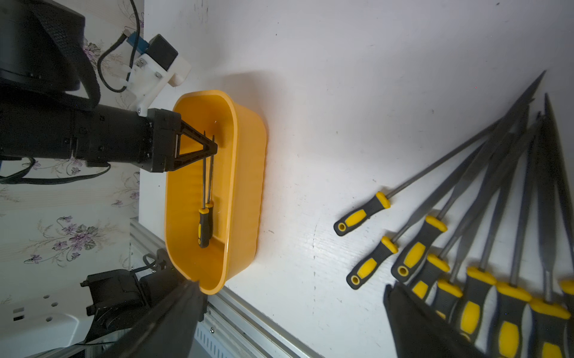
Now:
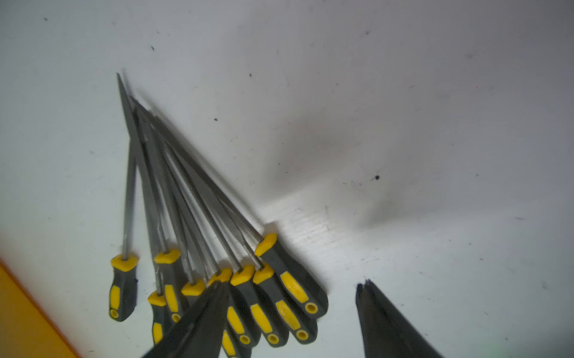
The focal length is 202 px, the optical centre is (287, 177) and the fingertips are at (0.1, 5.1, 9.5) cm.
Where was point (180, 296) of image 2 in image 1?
[424, 259]
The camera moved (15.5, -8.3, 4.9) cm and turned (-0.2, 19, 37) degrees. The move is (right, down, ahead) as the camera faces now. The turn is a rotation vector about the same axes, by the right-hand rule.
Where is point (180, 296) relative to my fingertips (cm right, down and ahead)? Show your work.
Same point in image 1: (424, 259)
Lens distortion: small
With the camera's turn undone = (424, 259) rotated by (0.2, -19, -37) degrees = (362, 181)
Shift in x = 362 − 180 = 182 px
Pixels from centre = 362 − 287 = 75 px
Depth = (focal length × move right − pixels from centre × move ahead) ÷ shift = (202 × 15.5 − 75 × 4.9) ÷ 182 = (3131 − 367.5) ÷ 182 = 2763.5 ÷ 182 = 15.2 cm
Right of the camera ≈ -8.1 cm
Down from the camera ≈ 8.4 cm
Offset = (right, down, depth) − fingertips = (-8.1, 8.4, 15.2) − (0.1, 5.1, 9.5) = (-8.2, 3.3, 5.7) cm
Is that point where the fingertips would close? no
